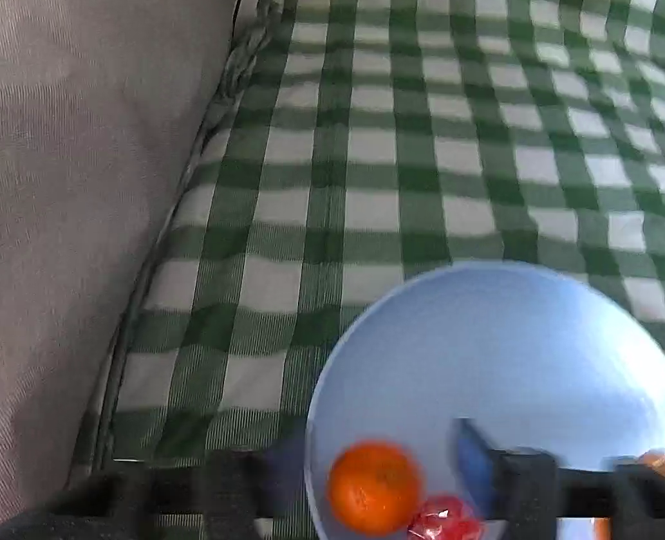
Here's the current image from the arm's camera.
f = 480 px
Query: Judging from the image, how far is the light blue plate located at (499, 347) from the large orange located at (373, 487)? Don't use digits.
Result: Ten centimetres.
Query: Depth of the large orange located at (373, 487) from the viewer? Don't use digits.
Result: Seventeen centimetres.
Query: The light blue plate located at (499, 347) vs the red wrapped fruit located at (445, 533): is the first one farther from the camera?
Result: Yep.
Query: What's the distance from my viewpoint to the point at (153, 210)? Don't use digits.
Result: Twenty-four centimetres.
